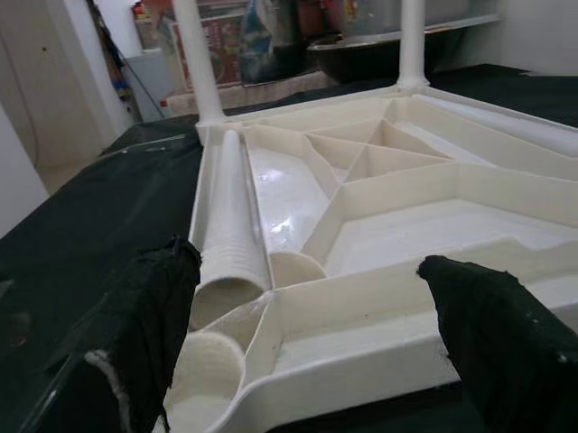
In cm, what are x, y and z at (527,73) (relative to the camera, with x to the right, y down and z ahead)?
(45.8, -27.6, 69.1)

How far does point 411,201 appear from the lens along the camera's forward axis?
301 mm

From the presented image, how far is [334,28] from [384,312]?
3.562ft

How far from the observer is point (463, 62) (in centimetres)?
87.3

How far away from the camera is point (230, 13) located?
1036 millimetres

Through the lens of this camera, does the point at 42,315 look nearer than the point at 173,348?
No

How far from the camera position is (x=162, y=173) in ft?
1.593

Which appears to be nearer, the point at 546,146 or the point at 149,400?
the point at 149,400

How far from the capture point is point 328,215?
0.864ft

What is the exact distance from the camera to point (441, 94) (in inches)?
20.44

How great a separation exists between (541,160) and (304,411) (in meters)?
0.282

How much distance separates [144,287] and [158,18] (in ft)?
3.940

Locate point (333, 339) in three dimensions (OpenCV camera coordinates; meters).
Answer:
(0.022, 0.061, 0.183)

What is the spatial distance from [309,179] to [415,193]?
117mm

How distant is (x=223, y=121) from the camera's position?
57.3cm

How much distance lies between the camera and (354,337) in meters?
0.183

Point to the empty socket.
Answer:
(207,370)

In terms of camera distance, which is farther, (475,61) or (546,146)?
(475,61)
